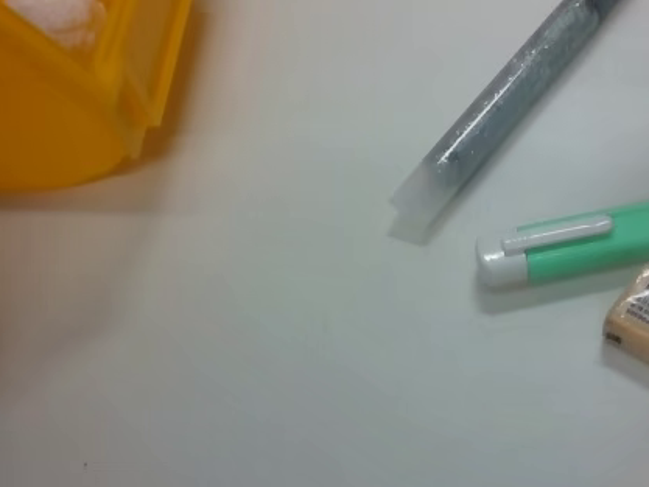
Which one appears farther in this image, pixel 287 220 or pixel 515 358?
pixel 287 220

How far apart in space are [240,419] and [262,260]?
0.055 metres

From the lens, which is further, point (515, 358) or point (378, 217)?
point (378, 217)

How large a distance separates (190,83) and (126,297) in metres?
0.095

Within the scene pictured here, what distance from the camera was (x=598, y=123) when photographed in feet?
1.007

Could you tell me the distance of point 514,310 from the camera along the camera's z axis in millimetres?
274

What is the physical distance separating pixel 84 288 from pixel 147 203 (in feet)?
0.124

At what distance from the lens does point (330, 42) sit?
0.354 m

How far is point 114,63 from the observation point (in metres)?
0.277

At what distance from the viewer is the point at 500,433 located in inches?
9.95

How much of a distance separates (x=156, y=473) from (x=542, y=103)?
170 mm

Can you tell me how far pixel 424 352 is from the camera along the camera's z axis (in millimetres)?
271

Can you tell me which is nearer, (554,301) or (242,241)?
(554,301)

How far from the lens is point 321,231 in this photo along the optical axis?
0.996 feet

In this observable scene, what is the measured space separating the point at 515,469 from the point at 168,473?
0.095 m

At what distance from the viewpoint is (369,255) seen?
0.294m

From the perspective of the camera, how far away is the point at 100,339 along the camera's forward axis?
29.5 centimetres

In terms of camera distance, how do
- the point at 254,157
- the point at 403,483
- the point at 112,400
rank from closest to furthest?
the point at 403,483 → the point at 112,400 → the point at 254,157

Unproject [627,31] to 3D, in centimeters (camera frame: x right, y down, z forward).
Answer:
(10.1, -7.0, 32.7)

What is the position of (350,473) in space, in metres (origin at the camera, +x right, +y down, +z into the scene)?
(0.007, 0.062, 0.254)

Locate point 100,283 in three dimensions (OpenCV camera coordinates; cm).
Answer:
(-7.4, 1.3, 30.8)

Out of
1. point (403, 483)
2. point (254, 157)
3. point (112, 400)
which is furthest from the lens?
point (254, 157)

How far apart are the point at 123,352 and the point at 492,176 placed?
12.8 centimetres
